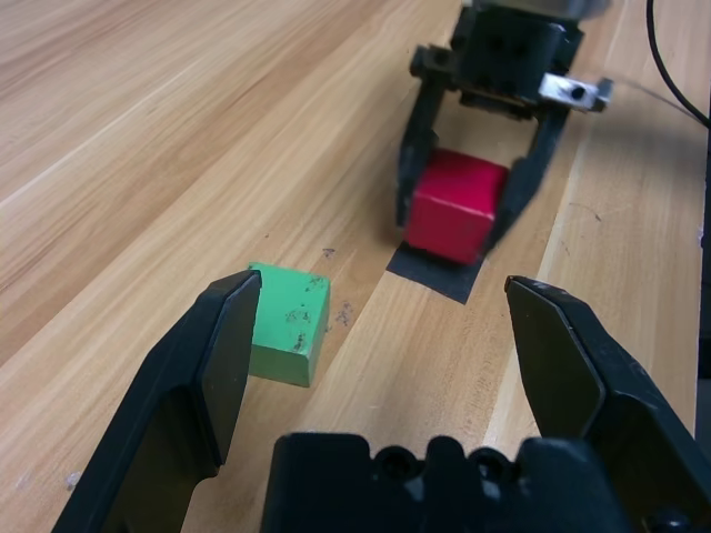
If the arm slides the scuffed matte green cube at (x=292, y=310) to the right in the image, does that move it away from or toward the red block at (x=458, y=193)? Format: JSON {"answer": "toward"}
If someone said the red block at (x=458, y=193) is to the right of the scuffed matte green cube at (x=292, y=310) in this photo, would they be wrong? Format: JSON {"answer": "no"}
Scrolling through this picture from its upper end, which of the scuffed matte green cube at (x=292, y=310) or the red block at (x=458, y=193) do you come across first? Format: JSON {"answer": "the red block"}
